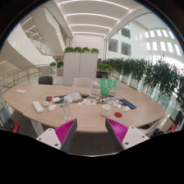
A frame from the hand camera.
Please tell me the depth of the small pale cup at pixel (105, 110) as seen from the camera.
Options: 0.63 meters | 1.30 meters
0.63 meters

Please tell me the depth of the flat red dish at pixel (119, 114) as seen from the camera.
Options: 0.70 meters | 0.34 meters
0.70 meters

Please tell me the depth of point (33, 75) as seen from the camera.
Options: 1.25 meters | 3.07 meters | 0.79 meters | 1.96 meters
3.07 meters

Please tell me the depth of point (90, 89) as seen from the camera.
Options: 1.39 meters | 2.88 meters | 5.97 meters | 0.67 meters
1.39 meters

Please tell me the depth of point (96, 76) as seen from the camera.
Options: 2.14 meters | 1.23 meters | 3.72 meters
3.72 meters

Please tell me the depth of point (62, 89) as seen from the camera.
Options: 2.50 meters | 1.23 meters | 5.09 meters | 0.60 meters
1.23 meters

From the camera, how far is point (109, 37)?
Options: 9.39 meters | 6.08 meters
6.08 meters

